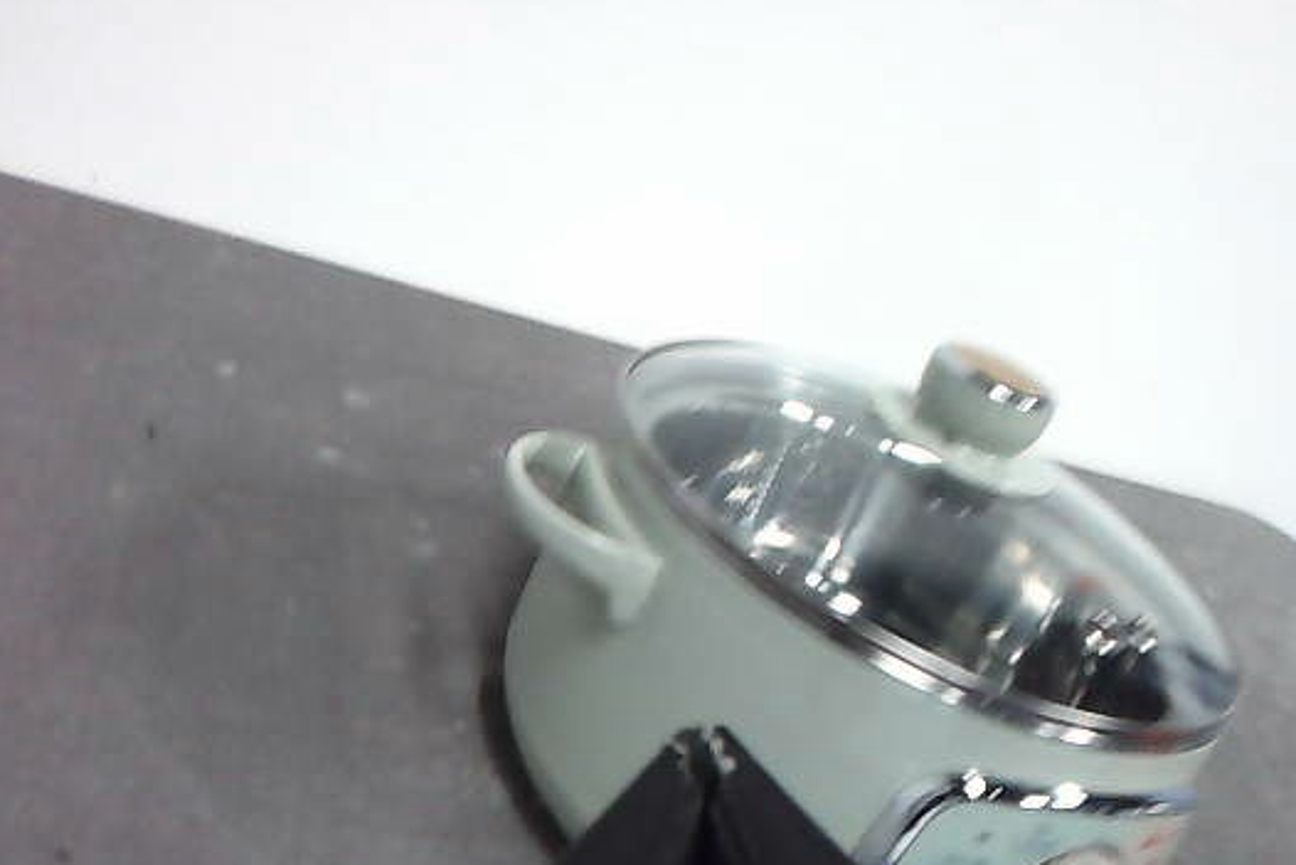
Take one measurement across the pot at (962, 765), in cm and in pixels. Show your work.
Actual span ≈ 22.2 cm
Opposite edges: (514, 507), (1214, 734)
Span in the image = √((1214 - 514)² + (734 - 507)²) = 736 px
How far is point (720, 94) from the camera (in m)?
0.775
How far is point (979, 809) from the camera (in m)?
0.309
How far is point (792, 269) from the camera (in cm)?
86.3
